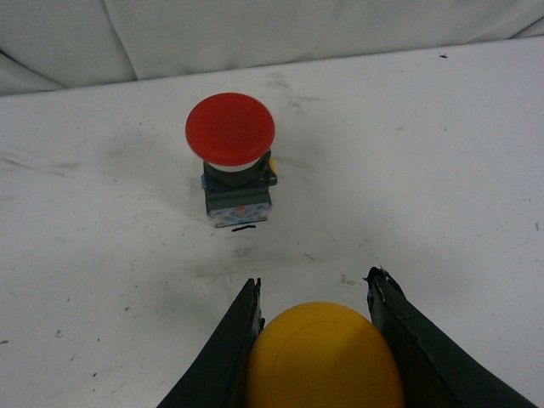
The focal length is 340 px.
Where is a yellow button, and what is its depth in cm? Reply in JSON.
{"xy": [325, 361], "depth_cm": 7.2}
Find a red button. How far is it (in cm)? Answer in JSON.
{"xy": [230, 129], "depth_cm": 14.5}
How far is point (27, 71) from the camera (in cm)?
21.8
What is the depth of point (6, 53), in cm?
20.2
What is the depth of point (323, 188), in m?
0.22
